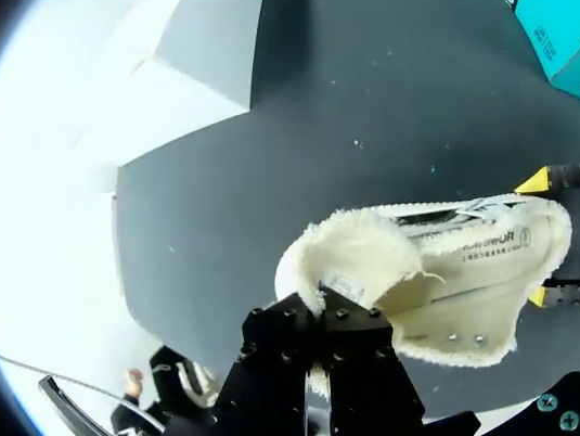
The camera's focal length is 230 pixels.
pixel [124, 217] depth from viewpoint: 40 cm
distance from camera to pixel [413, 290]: 14 cm
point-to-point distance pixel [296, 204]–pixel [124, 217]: 41 cm
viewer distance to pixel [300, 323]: 8 cm
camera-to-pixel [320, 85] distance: 21 cm
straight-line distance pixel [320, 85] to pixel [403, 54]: 10 cm
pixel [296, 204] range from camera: 23 cm
